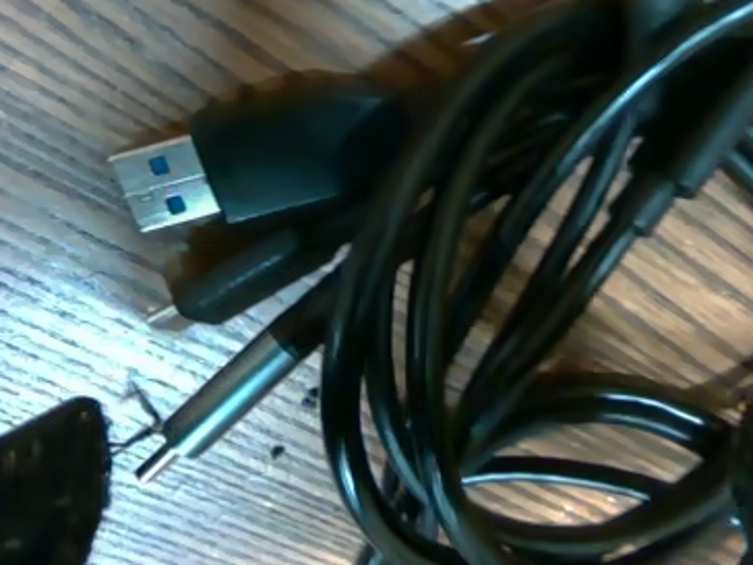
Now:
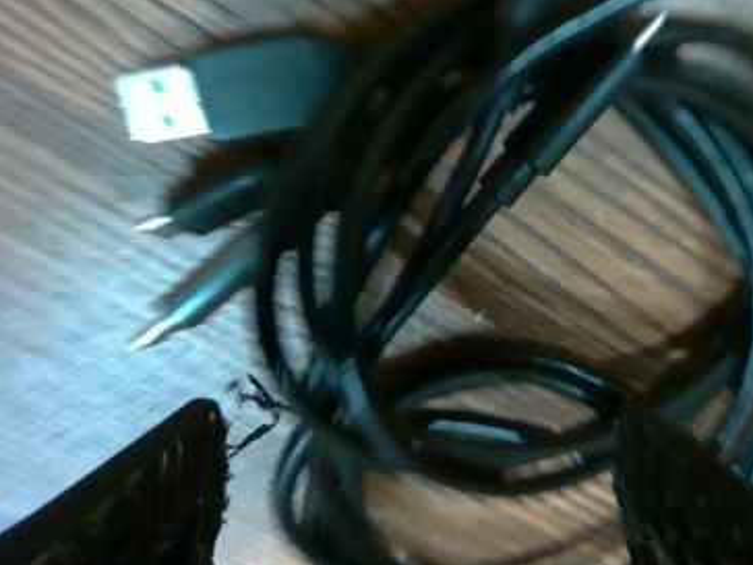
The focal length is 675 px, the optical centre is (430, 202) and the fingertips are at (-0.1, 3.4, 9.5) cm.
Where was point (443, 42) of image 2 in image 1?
[537, 62]
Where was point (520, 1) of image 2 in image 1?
out of view
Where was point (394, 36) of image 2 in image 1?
[492, 51]
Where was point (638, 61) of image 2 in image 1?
out of view
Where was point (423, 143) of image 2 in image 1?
[535, 177]
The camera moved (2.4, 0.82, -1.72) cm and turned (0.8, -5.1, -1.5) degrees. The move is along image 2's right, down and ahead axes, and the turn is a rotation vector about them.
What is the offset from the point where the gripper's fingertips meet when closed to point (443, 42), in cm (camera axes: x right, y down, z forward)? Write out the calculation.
Match in image 1: (537, 62)
Lens distortion: small
With the camera's turn undone = (537, 62) rotated by (-0.8, 5.1, 1.5) degrees = (603, 73)
Parallax in x = 603 - 443 = 160 px
Pixels from centre = 603 - 430 = 173 px
Depth = (focal length · move right - pixels from centre · move ahead) / parallax = (675 · 2.4 - 173 · (-1.72)) / 160 = (1620 - (-297.56)) / 160 = 1917.56 / 160 = 12.0 cm
Right of the camera = (x - centre x) · depth / focal length = (443 - 430) · 12.0 / 675 = 0.2 cm
Down from the camera = (y - centre y) · depth / focal length = (42 - 202) · 12.0 / 675 = -2.8 cm
Offset = (right, down, depth) - fingertips = (0.2, -2.8, 12.0) - (-0.1, 3.4, 9.5) = (0.3, -6.2, 2.5) cm
Between the fingers? no
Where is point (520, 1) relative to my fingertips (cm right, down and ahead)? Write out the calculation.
Match in image 1: out of view, so can't triangulate
Depth by eye ≈ 10.4 cm
Right of the camera = (x - centre x) · depth / focal length = (520 - 430) · 10.4 / 675 = 1.4 cm
Down from the camera = (y - centre y) · depth / focal length = (1 - 202) · 10.4 / 675 = -3.1 cm
Offset = (right, down, depth) - fingertips = (1.4, -3.1, 10.4) - (-0.1, 3.4, 9.5) = (1.5, -6.5, 0.9) cm
Between the fingers? no
